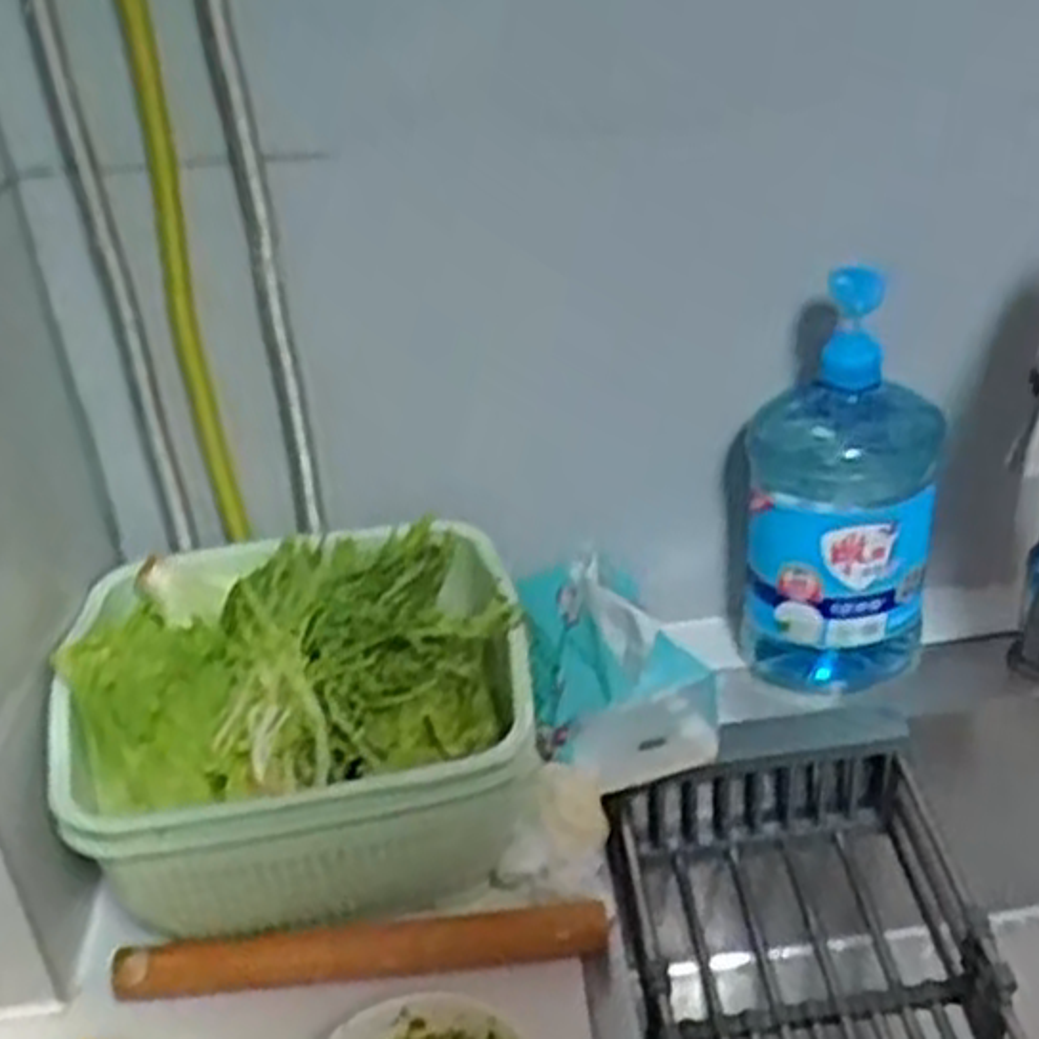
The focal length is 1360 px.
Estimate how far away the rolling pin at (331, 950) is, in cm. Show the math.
Opposite edges: (111, 978), (608, 927)
Real size ≈ 26.0 cm
Size in pixels = √((608 − 111)² + (978 − 927)²) = 500 px
Distance from the camera = focal length × real size / size in pixels = 1360 × 26.0 / 500 = 70.7 cm
